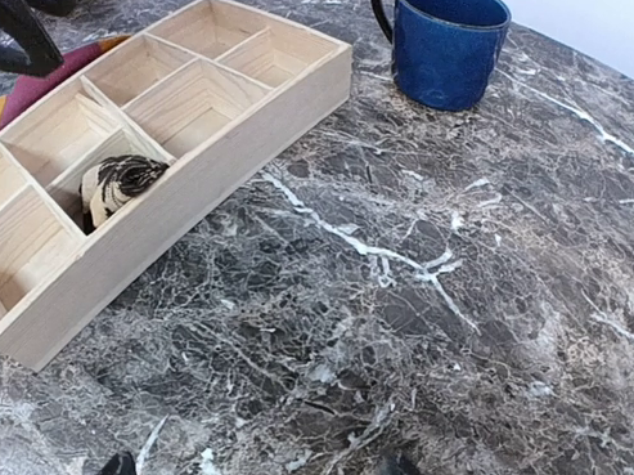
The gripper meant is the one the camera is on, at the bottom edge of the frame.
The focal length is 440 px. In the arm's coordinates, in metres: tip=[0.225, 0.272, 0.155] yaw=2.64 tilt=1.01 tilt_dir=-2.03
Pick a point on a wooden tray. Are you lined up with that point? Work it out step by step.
Wooden tray: at (190, 184)
Where the gripper would land if it went straight down: (280, 471)
Gap right in the image ≈ -0.050 m
Gap up in the image ≈ 0.161 m
Image right, in the arm's axes = (cos(yaw), sin(yaw)) = (cos(2.64), sin(2.64)) = (-0.877, 0.481)
Image up, in the arm's axes = (-sin(yaw), cos(yaw)) = (-0.481, -0.877)
Move = gap right × image right + gap up × image up = -0.050 × (-0.877, 0.481) + 0.161 × (-0.481, -0.877) = (-0.034, -0.165) m
Goal = tip + move = (0.225, 0.272) + (-0.034, -0.165) = (0.191, 0.107) m
Distance to move = √((-0.034)² + (-0.165)²) = 0.168 m
Lined up (within 0.02 m)? 0.168 ≥ 0.02, so no
